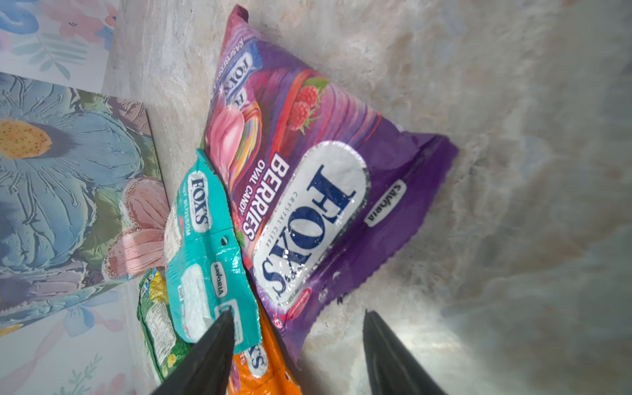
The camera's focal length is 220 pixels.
Input: Does the TCP fall short of the green plastic pouch at (168, 347) after 20 centimeters along its heading?
1) Yes 2) No
Output: 2)
Input: how far from the orange plastic pouch at (260, 373) are the gripper tips right now
1) 17 centimeters 2) 9 centimeters
Output: 2)
Input: Check the wrist cam and decide if the hand goes up or down to aim at the purple pouch at (332, 181).
1) up 2) down
Output: 1)
Input: hmm, the purple pouch at (332, 181)... left of my hand or right?
1) right 2) left
Output: 1)
Input: From the wrist camera, does the green plastic pouch at (168, 347) show up left or right of the gripper?
1) left 2) right
Output: 1)
Input: Which way must you shift to be aligned with the teal plastic pouch at (205, 273): left or right?
1) right 2) left
Output: 2)
Input: Tell me whether the green plastic pouch at (168, 347) is above or below the gripper axis in the wrist view, and how far.
1) down 18 centimeters 2) up 18 centimeters
Output: 1)
